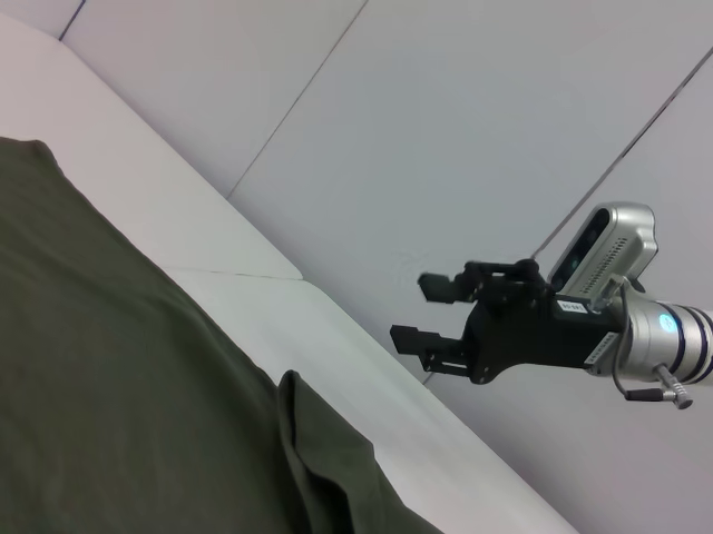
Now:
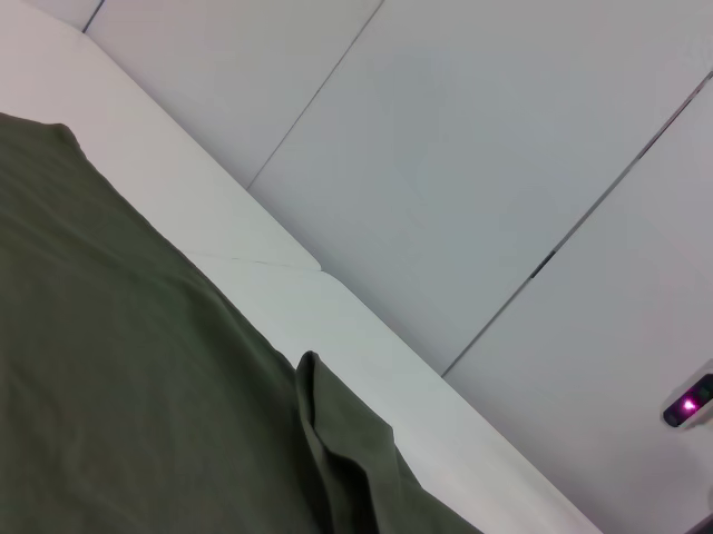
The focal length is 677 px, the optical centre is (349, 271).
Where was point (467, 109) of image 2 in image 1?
[445, 117]
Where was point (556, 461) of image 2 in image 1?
[536, 464]
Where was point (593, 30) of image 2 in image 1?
[568, 39]
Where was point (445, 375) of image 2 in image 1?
[426, 382]
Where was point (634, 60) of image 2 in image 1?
[608, 69]
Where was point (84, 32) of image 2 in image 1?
[60, 40]
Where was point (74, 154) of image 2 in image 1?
[51, 171]
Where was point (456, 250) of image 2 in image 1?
[436, 258]
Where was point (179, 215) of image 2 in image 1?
[159, 229]
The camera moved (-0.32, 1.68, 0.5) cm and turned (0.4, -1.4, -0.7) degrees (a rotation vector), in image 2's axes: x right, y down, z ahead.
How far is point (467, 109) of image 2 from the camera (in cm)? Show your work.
Same point in image 1: (445, 117)
Lens distortion: small
Without the rotation = (445, 117) rotated by (-0.4, 1.4, 0.7) degrees = (464, 123)
Disparity in y = 123 - 109 = 14 px
Pixels from centre = 123 - 271 = -148 px
Depth = (focal length · move down - pixels from centre · move ahead) / disparity = (677 · 1.68 - (-148) · 0.5) / 14 = (1137.36 - (-74)) / 14 = 1211.36 / 14 = 86.5 cm
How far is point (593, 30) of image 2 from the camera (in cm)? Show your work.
Same point in image 1: (568, 39)
Lens distortion: small
Without the rotation = (568, 39) rotated by (-0.4, 1.4, 0.7) degrees = (589, 45)
Disparity in y = 45 - 30 = 15 px
Pixels from centre = 45 - 271 = -226 px
Depth = (focal length · move down - pixels from centre · move ahead) / disparity = (677 · 1.68 - (-226) · 0.5) / 15 = (1137.36 - (-113)) / 15 = 1250.36 / 15 = 83.4 cm
